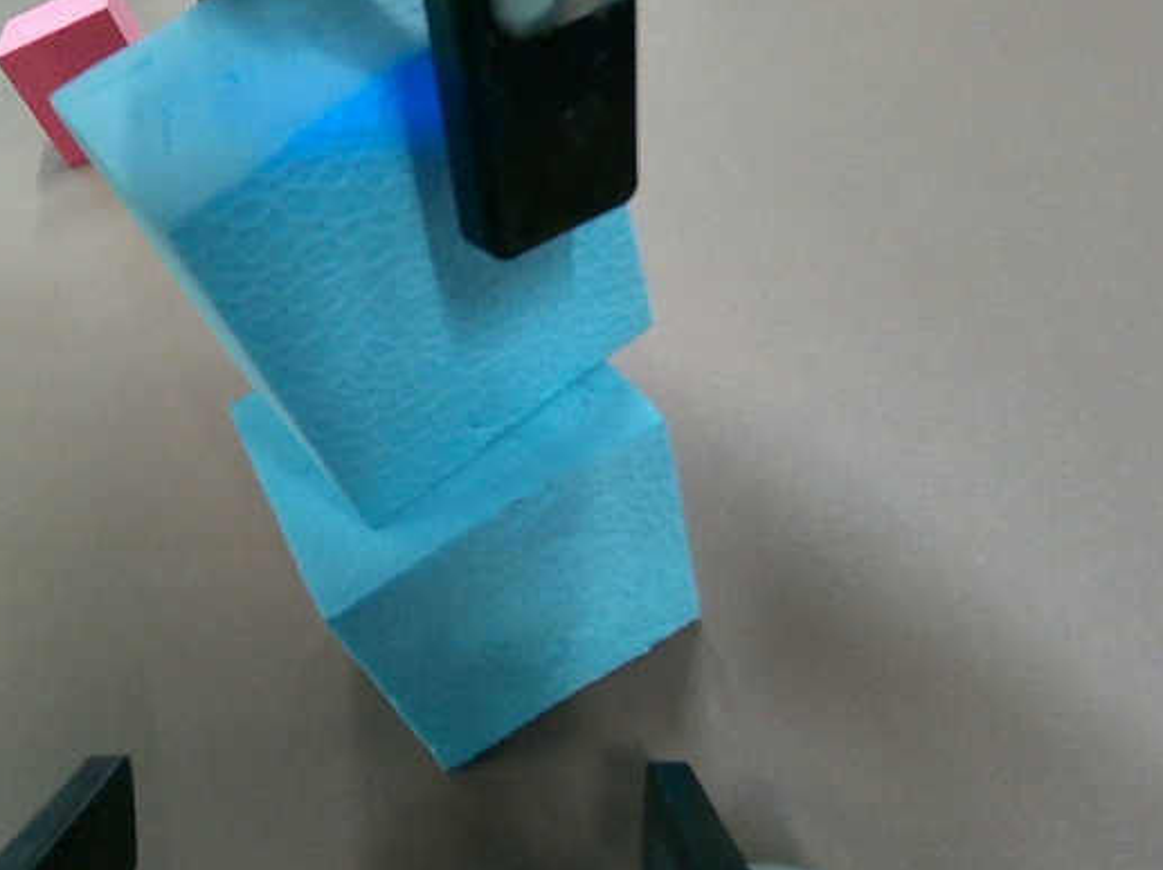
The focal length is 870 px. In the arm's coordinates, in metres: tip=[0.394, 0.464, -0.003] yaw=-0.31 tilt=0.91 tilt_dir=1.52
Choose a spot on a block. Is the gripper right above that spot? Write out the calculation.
Block: at (532, 574)
Where the gripper would land: (410, 794)
Gap right in the picture ≈ 0.036 m
Gap up in the picture ≈ 0.016 m
Picture right, in the arm's axes = (cos(yaw), sin(yaw)) = (cos(-0.31), sin(-0.31)) = (0.952, -0.305)
Picture up, in the arm's axes = (-sin(yaw), cos(yaw)) = (0.305, 0.952)
Move = gap right × picture right + gap up × picture up = 0.036 × (0.952, -0.305) + 0.016 × (0.305, 0.952) = (0.039, 0.004) m
Goal = tip + move = (0.394, 0.464) + (0.039, 0.004) = (0.433, 0.468) m
Length of the move = √(0.039² + 0.004²) = 0.039 m
Lined up (within 0.02 m)? 0.039 ≥ 0.02, so no
